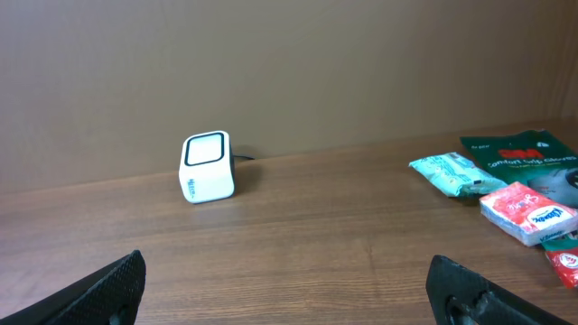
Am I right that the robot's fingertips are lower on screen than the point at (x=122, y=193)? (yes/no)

Yes.

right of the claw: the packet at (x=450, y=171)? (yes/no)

yes

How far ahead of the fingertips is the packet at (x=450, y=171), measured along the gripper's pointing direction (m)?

I'd say 0.302 m.

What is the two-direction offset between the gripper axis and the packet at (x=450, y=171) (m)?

Move the gripper 0.232 m to the right and 0.115 m down.

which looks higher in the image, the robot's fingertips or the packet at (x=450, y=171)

In the image, the packet at (x=450, y=171) appears higher than the robot's fingertips.

